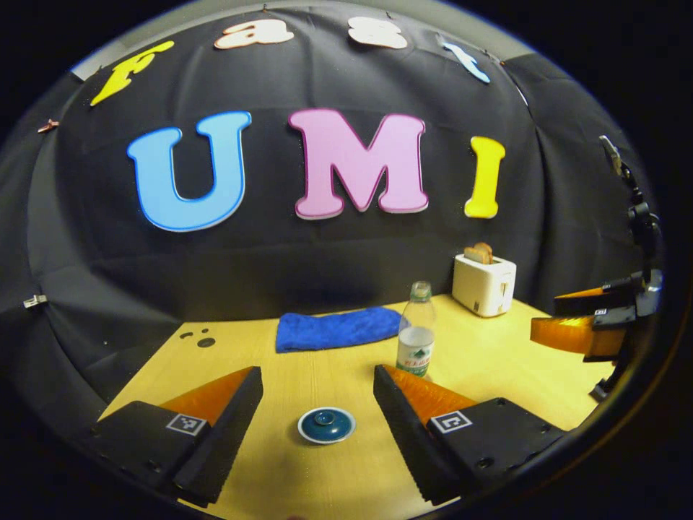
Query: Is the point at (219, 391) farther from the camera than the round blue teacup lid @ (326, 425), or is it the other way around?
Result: the round blue teacup lid @ (326, 425)
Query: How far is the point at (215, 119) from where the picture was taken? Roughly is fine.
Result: 391 millimetres
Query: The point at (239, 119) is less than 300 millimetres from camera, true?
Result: no
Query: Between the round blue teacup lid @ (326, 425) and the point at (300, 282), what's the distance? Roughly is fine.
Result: 425 millimetres
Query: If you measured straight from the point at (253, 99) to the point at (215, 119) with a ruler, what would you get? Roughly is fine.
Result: 109 millimetres
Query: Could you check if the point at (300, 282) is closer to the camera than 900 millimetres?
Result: yes
